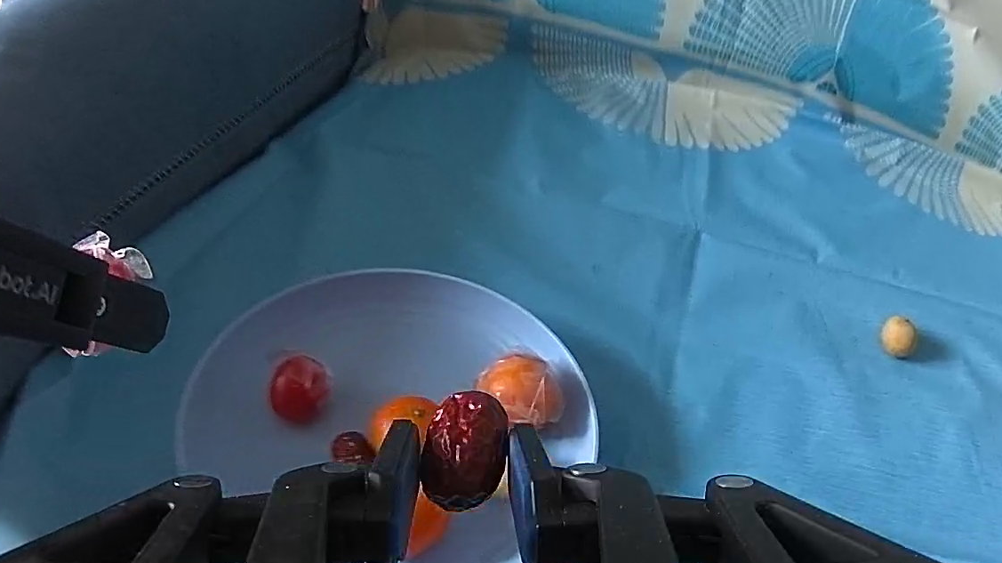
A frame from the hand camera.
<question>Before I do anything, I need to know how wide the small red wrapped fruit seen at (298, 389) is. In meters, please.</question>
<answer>The estimated width of the small red wrapped fruit seen at (298, 389) is 0.030 meters.</answer>
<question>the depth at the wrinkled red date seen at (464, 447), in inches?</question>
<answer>The camera sees the wrinkled red date seen at (464, 447) at a depth of 4.9 inches.</answer>
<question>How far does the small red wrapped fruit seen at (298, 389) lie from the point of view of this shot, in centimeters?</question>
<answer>Looking through the camera, the small red wrapped fruit seen at (298, 389) is about 31.4 centimeters away.</answer>
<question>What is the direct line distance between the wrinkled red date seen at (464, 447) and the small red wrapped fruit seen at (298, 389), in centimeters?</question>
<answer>The 3D distance between the wrinkled red date seen at (464, 447) and the small red wrapped fruit seen at (298, 389) comes to 20.6 centimeters.</answer>
